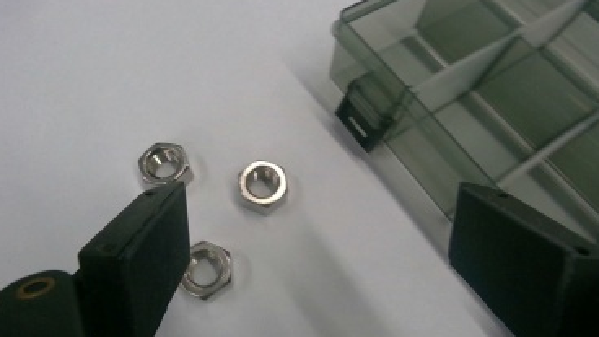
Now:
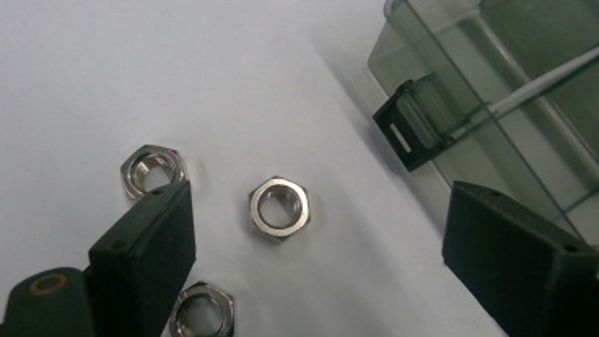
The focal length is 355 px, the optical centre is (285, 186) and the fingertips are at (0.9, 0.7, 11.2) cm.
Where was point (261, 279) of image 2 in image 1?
[251, 239]
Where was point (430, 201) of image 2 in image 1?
[388, 176]
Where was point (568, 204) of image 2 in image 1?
[498, 173]
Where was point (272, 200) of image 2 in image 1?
[257, 177]
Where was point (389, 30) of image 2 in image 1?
[338, 45]
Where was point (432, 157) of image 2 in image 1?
[381, 136]
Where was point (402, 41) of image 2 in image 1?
[348, 53]
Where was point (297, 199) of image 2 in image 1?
[276, 175]
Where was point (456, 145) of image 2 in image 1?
[397, 125]
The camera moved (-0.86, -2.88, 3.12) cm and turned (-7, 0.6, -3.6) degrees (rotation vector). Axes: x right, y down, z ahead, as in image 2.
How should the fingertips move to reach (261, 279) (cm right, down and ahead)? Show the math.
Match in image 1: (251, 239)
Lens distortion: small
Without the rotation = (251, 239) rotated by (7, -0.6, 3.6) degrees = (246, 193)
Disparity in y = 193 - 279 = -86 px
Pixels from centre = 193 - 186 = 7 px
Depth = (focal length * move down - pixels from centre * move ahead) / disparity = (355 * (-2.88) - 7 * 3.12) / (-86) = (-1022.4 - 21.84) / (-86) = -1044.24 / (-86) = 12.1 cm
Right of the camera = (x - centre x) * depth / focal length = (261 - 285) * 12.1 / 355 = -0.8 cm
Down from the camera = (y - centre y) * depth / focal length = (279 - 186) * 12.1 / 355 = 3.2 cm
From the fingertips = (right, down, depth) - fingertips = (-0.8, 3.2, 12.1) - (0.9, 0.7, 11.2) = (-1.7, 2.5, 0.9) cm
Would closing now pinch that exact spot? no
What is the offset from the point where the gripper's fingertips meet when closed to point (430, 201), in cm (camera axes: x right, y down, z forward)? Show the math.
Match in image 1: (388, 176)
Lens distortion: small
Without the rotation = (388, 176) rotated by (7, -0.6, 3.6) degrees = (387, 139)
Disparity in y = 139 - 201 = -62 px
Pixels from centre = 139 - 186 = -47 px
Depth = (focal length * move down - pixels from centre * move ahead) / disparity = (355 * (-2.88) - (-47) * 3.12) / (-62) = (-1022.4 - (-146.64)) / (-62) = -875.76 / (-62) = 14.1 cm
Right of the camera = (x - centre x) * depth / focal length = (430 - 285) * 14.1 / 355 = 5.8 cm
Down from the camera = (y - centre y) * depth / focal length = (201 - 186) * 14.1 / 355 = 0.6 cm
From the fingertips = (right, down, depth) - fingertips = (5.8, 0.6, 14.1) - (0.9, 0.7, 11.2) = (4.9, -0.1, 2.9) cm
Would closing now pinch that exact spot? no
